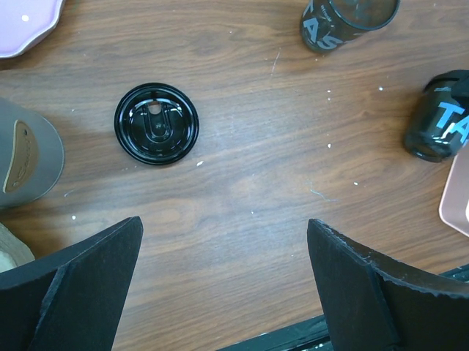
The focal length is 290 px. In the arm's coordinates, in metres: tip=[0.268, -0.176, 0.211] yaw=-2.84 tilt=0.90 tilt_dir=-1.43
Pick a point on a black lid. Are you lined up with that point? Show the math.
Black lid: at (155, 120)
Spot straight below the gripper: (195, 205)
Error right in the picture ~ -0.047 m
Error up in the picture ~ 0.097 m
Picture right, in the arm's axes = (cos(yaw), sin(yaw)) = (cos(-2.84), sin(-2.84)) = (-0.955, -0.297)
Picture up, in the arm's axes = (-sin(yaw), cos(yaw)) = (0.297, -0.955)
Move = error right * picture right + error up * picture up = -0.047 * (-0.955, -0.297) + 0.097 * (0.297, -0.955) = (0.074, -0.079) m
Goal = tip + move = (0.268, -0.176) + (0.074, -0.079) = (0.342, -0.255) m
Distance to move = sqrt(0.074**2 + (-0.079)**2) = 0.108 m
Lined up (within 0.02 m)? 0.108 >= 0.02, so no
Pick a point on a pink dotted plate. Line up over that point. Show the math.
Pink dotted plate: at (26, 20)
Spot straight below the gripper: (195, 205)
Error right in the picture ~ -0.178 m
Error up in the picture ~ 0.195 m
Picture right, in the arm's axes = (cos(yaw), sin(yaw)) = (cos(-2.84), sin(-2.84)) = (-0.955, -0.297)
Picture up, in the arm's axes = (-sin(yaw), cos(yaw)) = (0.297, -0.955)
Move = error right * picture right + error up * picture up = -0.178 * (-0.955, -0.297) + 0.195 * (0.297, -0.955) = (0.228, -0.133) m
Goal = tip + move = (0.268, -0.176) + (0.228, -0.133) = (0.496, -0.309) m
Distance to move = sqrt(0.228**2 + (-0.133)**2) = 0.264 m
Lined up already (within 0.02 m)? 0.264 >= 0.02, so no
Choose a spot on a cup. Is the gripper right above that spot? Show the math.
Cup: at (331, 22)
Spot straight below the gripper: (195, 205)
Error right in the picture ~ 0.134 m
Error up in the picture ~ 0.197 m
Picture right, in the arm's axes = (cos(yaw), sin(yaw)) = (cos(-2.84), sin(-2.84)) = (-0.955, -0.297)
Picture up, in the arm's axes = (-sin(yaw), cos(yaw)) = (0.297, -0.955)
Move = error right * picture right + error up * picture up = 0.134 * (-0.955, -0.297) + 0.197 * (0.297, -0.955) = (-0.069, -0.228) m
Goal = tip + move = (0.268, -0.176) + (-0.069, -0.228) = (0.199, -0.404) m
Distance to move = sqrt((-0.069)**2 + (-0.228)**2) = 0.238 m
Lined up (within 0.02 m)? 0.238 >= 0.02, so no
